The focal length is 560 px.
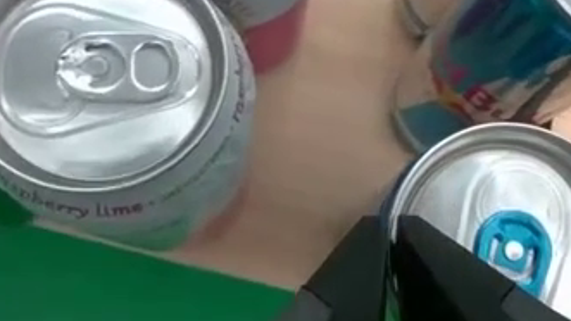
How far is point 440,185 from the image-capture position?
0.120 meters

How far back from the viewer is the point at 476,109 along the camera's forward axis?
0.175 metres

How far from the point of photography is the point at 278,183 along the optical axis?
0.241m

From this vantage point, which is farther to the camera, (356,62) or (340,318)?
(356,62)

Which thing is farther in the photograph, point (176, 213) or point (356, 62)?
point (356, 62)

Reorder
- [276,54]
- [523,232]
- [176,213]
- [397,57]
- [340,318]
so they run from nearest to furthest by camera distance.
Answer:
[340,318], [523,232], [176,213], [276,54], [397,57]

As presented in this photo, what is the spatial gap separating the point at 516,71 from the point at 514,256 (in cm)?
5.6

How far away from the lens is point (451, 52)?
172 mm

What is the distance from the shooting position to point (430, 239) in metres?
0.091

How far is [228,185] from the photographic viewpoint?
15.2 centimetres

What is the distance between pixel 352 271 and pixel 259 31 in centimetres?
13.8

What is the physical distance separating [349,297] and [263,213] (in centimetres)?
16.8

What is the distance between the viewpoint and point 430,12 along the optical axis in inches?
9.15

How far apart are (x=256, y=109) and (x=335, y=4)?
0.207 feet

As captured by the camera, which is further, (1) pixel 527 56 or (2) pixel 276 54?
(2) pixel 276 54

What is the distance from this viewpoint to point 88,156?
11.7cm

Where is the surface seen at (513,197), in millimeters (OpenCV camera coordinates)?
(50, 8, 118)

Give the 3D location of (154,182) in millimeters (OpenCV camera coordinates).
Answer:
(-27, 4, 120)

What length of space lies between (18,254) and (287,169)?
0.220 meters

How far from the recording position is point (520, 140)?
0.122 metres

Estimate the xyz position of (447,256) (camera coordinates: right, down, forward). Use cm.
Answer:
(2.5, 1.5, 8.3)

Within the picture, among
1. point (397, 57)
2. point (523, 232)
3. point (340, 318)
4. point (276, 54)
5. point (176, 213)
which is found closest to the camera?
point (340, 318)

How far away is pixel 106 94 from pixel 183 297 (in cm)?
27.4
